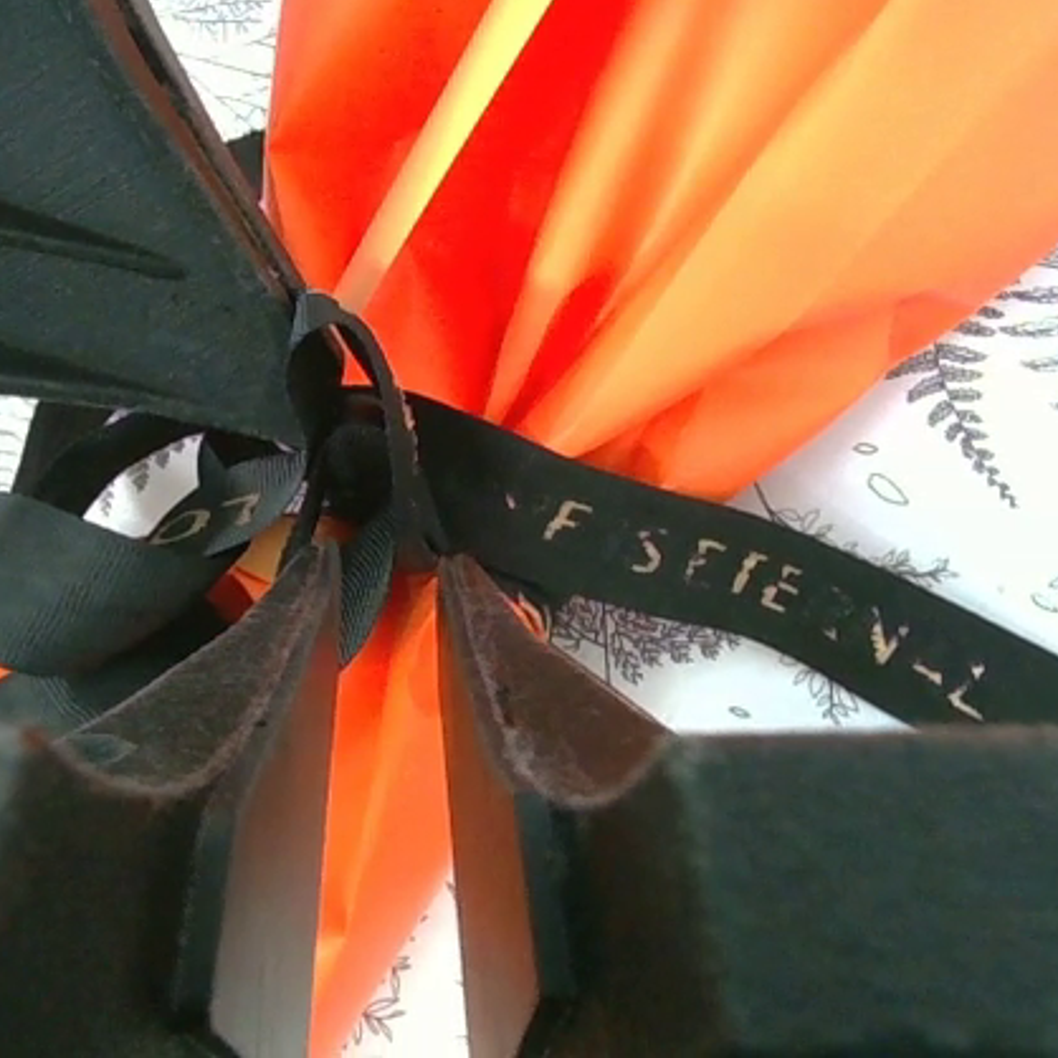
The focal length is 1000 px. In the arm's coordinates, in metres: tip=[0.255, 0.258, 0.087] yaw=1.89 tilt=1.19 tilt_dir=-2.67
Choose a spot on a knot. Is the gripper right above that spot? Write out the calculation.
Knot: at (342, 464)
Spot straight below the gripper: (437, 596)
Error right in the image ≈ -0.011 m
Error up in the image ≈ 0.021 m
Image right, in the arm's axes = (cos(yaw), sin(yaw)) = (cos(1.89), sin(1.89)) = (-0.314, 0.949)
Image up, in the arm's axes = (-sin(yaw), cos(yaw)) = (-0.949, -0.314)
Move = error right × image right + error up × image up = -0.011 × (-0.314, 0.949) + 0.021 × (-0.949, -0.314) = (-0.016, -0.017) m
New position = tip + move = (0.255, 0.258) + (-0.016, -0.017) = (0.239, 0.241) m
Distance to move = √((-0.016)² + (-0.017)²) = 0.023 m
Lined up (within 0.02 m)? 0.023 ≥ 0.02, so no
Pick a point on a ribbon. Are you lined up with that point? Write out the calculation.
Ribbon: at (720, 591)
Spot straight below the gripper: (437, 596)
Error right in the image ≈ 0.045 m
Error up in the image ≈ 0.003 m
Image right, in the arm's axes = (cos(yaw), sin(yaw)) = (cos(1.89), sin(1.89)) = (-0.314, 0.949)
Image up, in the arm's axes = (-sin(yaw), cos(yaw)) = (-0.949, -0.314)
Move = error right × image right + error up × image up = 0.045 × (-0.314, 0.949) + 0.003 × (-0.949, -0.314) = (-0.017, 0.042) m
New position = tip + move = (0.255, 0.258) + (-0.017, 0.042) = (0.238, 0.300) m
Distance to move = √((-0.017)² + 0.042²) = 0.045 m
Lined up (within 0.02 m)? 0.045 ≥ 0.02, so no
